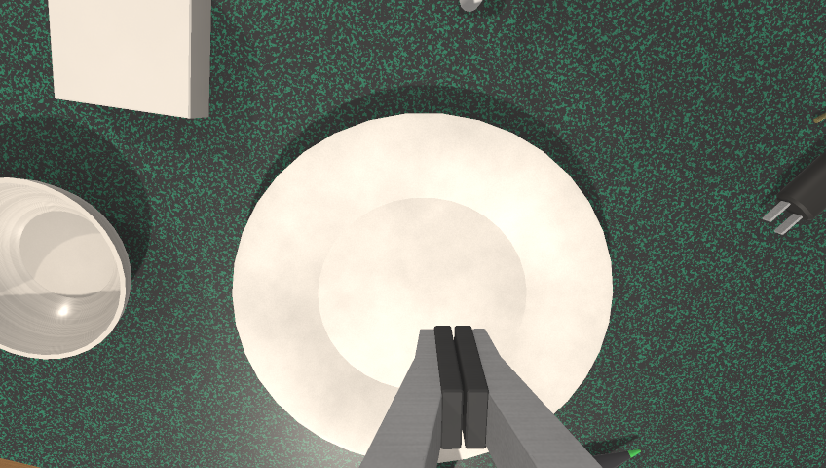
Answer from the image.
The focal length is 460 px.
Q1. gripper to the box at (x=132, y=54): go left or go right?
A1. left

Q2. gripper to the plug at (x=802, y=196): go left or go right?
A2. right

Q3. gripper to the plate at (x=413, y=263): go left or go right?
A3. left

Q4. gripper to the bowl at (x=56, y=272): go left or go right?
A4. left

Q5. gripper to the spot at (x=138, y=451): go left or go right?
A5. left

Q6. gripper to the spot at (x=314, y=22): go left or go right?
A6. left

